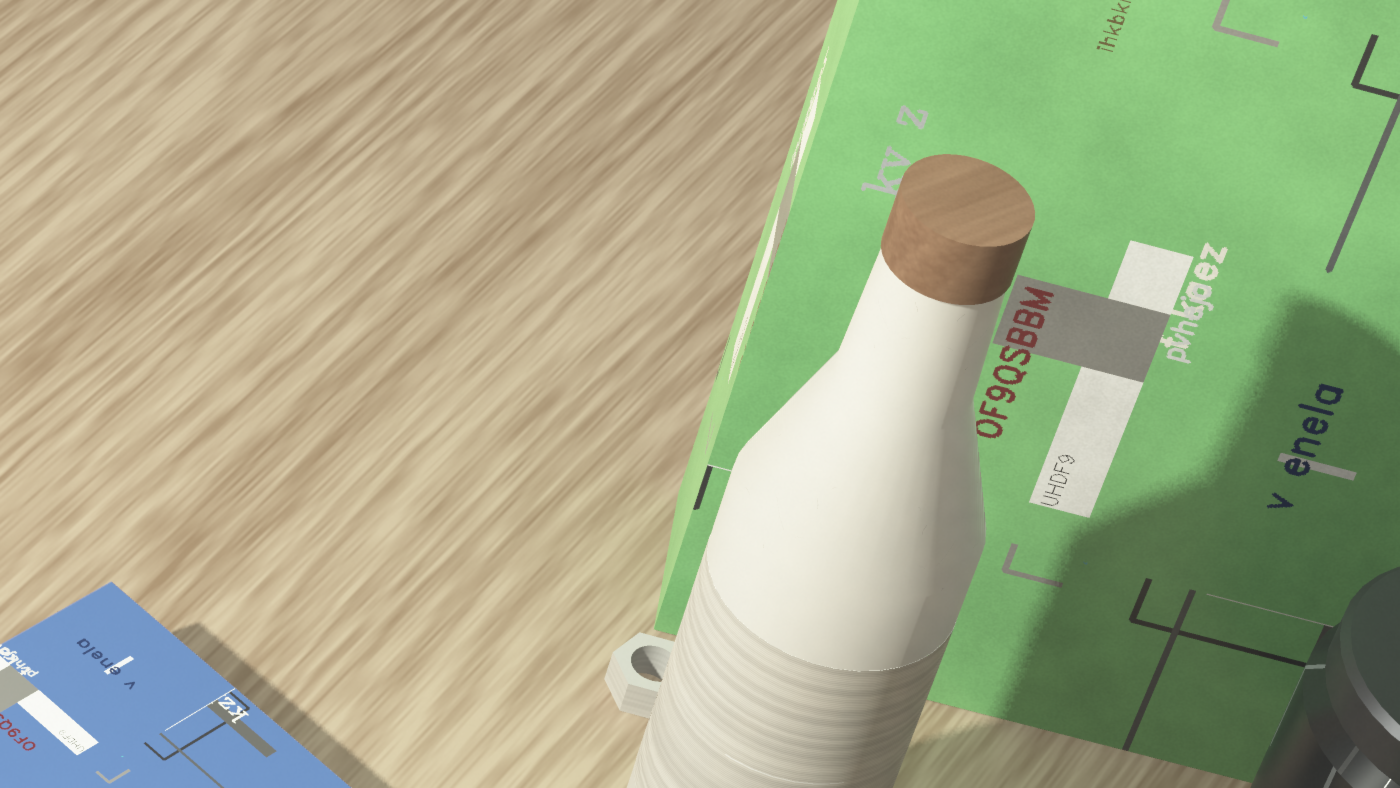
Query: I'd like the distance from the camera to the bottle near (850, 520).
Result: 3.7 ft.
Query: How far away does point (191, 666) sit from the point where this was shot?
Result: 4.0 ft.
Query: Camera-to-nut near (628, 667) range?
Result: 4.2 ft.
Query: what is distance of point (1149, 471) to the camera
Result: 4.1 ft.
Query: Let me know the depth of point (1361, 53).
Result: 3.8 ft.
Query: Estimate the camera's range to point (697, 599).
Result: 3.8 ft.
